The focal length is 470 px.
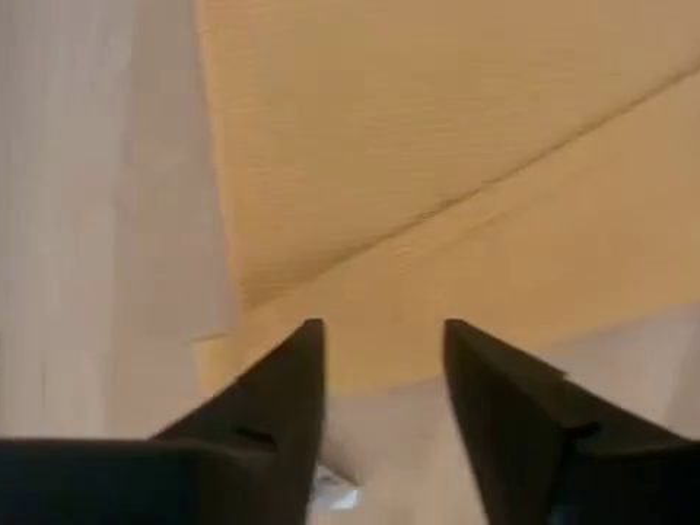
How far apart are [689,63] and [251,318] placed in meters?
0.184

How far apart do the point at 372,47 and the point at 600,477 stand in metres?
0.150

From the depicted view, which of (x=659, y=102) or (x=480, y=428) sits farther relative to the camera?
(x=659, y=102)

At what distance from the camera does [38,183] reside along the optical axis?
17.5cm

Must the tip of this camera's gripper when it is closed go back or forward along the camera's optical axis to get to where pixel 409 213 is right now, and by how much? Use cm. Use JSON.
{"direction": "forward", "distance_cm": 6.8}

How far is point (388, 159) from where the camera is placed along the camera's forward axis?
173 millimetres

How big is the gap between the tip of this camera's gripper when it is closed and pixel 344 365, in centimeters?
8.5

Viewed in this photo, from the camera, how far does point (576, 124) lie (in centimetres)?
17.0

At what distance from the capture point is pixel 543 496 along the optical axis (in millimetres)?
67

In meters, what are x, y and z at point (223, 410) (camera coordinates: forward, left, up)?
(0.065, 0.018, -0.021)

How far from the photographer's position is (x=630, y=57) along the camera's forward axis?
16.5 centimetres

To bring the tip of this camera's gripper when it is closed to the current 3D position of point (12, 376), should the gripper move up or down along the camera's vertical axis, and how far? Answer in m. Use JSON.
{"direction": "down", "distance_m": 0.028}

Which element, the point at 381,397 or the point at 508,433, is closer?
the point at 508,433

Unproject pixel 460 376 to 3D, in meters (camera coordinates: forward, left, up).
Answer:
(0.101, -0.023, -0.024)

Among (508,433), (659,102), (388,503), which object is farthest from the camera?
(388,503)

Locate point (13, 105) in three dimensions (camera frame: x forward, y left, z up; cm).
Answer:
(16.8, 12.2, 5.7)

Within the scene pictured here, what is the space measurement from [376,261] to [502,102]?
7.3 cm

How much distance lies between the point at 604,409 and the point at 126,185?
0.169 metres

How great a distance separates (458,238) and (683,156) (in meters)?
0.086

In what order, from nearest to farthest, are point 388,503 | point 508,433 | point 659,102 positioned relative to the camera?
point 508,433 → point 659,102 → point 388,503

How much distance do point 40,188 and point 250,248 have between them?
0.082m

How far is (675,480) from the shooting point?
43 millimetres

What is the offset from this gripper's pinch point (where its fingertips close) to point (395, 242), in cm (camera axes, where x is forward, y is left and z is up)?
(7.0, -0.8, 2.8)

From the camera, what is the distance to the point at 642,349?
0.190 metres

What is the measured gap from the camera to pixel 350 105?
0.554 ft

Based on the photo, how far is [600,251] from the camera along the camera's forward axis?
180 mm
